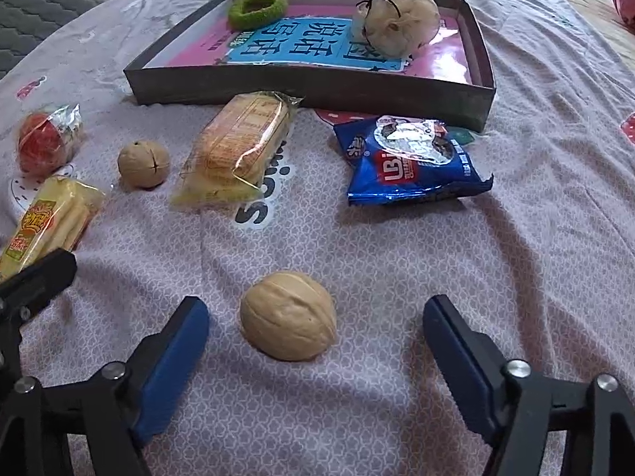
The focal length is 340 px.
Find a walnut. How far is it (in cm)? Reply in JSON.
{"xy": [289, 314], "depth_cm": 10.8}
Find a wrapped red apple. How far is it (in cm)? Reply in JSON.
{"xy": [43, 144], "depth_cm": 18.4}
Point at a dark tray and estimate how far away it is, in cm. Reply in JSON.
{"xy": [298, 82], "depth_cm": 22.4}
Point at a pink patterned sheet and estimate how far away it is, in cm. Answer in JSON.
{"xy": [568, 210], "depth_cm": 15.5}
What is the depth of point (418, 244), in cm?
14.6
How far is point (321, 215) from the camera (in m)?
0.163
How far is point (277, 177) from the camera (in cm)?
18.7
